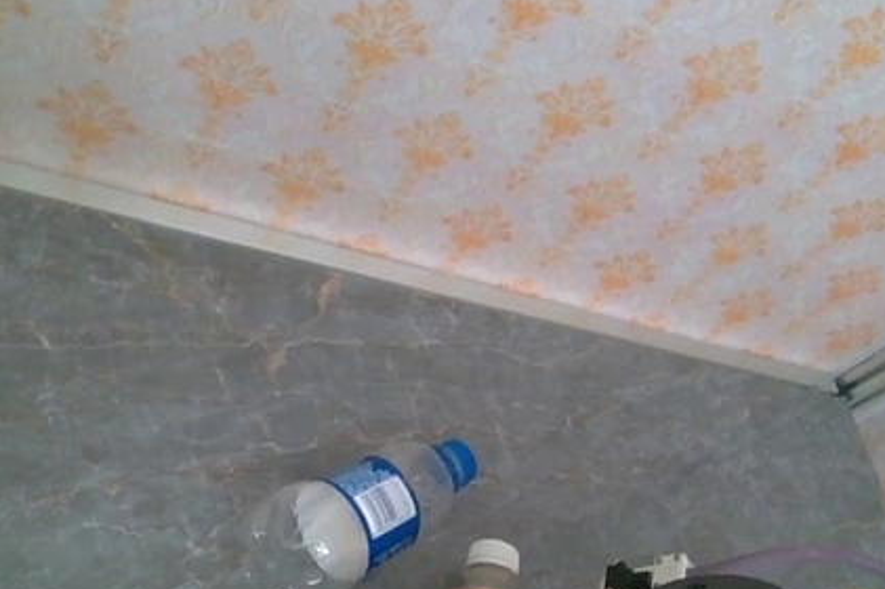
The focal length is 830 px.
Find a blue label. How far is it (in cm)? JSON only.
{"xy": [385, 505], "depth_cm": 43.7}
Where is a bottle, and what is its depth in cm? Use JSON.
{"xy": [328, 531], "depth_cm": 41.2}
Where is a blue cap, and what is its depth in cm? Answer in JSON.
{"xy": [459, 459], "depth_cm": 50.2}
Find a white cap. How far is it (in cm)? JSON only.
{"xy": [488, 552], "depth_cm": 48.0}
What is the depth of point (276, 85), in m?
0.51
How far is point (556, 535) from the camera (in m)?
0.55
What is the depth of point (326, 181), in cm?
57.8
